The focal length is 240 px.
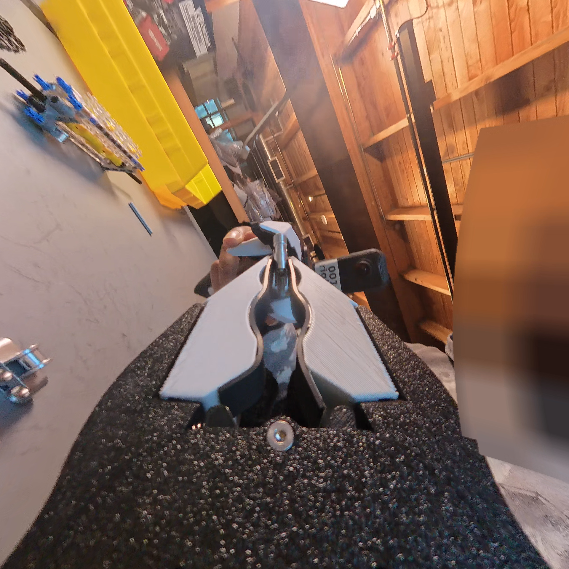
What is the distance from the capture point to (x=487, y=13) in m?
1.994

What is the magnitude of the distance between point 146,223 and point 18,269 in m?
0.208

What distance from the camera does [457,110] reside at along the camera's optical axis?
2.541m

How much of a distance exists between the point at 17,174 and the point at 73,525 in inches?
7.32

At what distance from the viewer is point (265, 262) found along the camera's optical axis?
0.124m

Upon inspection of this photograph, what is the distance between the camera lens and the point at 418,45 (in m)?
2.557

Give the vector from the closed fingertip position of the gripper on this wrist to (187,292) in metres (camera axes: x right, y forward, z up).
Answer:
(-0.127, 0.159, -0.025)

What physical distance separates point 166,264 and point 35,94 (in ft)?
0.549

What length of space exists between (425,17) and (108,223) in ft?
12.300

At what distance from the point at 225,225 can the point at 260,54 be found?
564.8 centimetres

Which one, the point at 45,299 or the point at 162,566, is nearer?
the point at 162,566

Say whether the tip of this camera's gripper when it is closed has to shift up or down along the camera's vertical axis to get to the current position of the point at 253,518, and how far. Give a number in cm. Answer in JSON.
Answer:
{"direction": "down", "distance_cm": 5.5}

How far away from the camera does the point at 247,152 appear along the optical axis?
1.094m

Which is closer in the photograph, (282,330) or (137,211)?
(137,211)

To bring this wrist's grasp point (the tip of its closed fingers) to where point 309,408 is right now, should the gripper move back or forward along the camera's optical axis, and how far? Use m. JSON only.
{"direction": "forward", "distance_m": 0.160}

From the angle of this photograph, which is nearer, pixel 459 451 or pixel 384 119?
pixel 459 451

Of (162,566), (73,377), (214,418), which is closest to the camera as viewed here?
(162,566)

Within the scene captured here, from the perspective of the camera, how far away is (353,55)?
3.400 meters

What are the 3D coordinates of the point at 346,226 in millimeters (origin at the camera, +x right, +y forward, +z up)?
(1198, 4606, 1118)

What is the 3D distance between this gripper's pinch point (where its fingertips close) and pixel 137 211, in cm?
22.5

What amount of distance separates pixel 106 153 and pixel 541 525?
1.561 ft

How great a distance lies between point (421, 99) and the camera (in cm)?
248.2

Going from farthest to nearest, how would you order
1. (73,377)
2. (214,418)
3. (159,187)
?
(159,187) > (73,377) > (214,418)

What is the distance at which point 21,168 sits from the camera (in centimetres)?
14.3

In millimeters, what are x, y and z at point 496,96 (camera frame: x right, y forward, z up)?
(1958, 2202, 1734)

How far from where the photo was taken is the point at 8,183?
0.129 metres

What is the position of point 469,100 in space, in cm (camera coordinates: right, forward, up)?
(186.6, 241.0, 185.7)
